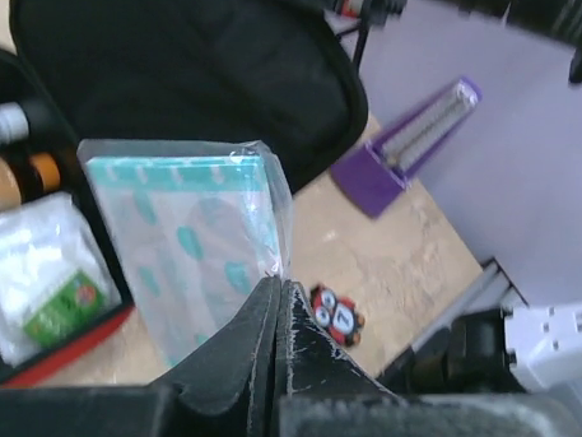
The surface at x=460, y=279 closer than 40 centimeters to the lens? Yes or no? Answer: no
What depth would a depth sensor at the camera report for the surface at x=404, y=410? Answer: It's roughly 3.3 centimeters from the lens.
What is the direct line distance between the surface at x=191, y=259 and the surface at x=77, y=362? Answer: Approximately 31.0 centimeters.
Let me know the depth of the surface at x=61, y=380. Answer: About 39.3 centimeters from the camera.
Are the camera and the surface at x=191, y=259 separated by more than 10 centimeters? Yes or no? Answer: yes
Depth to the surface at x=77, y=362, please. Answer: It's about 40.5 centimeters away.
Is it the surface at x=483, y=274 or the surface at x=316, y=366 that's closer to the camera? Answer: The closer one is the surface at x=316, y=366.
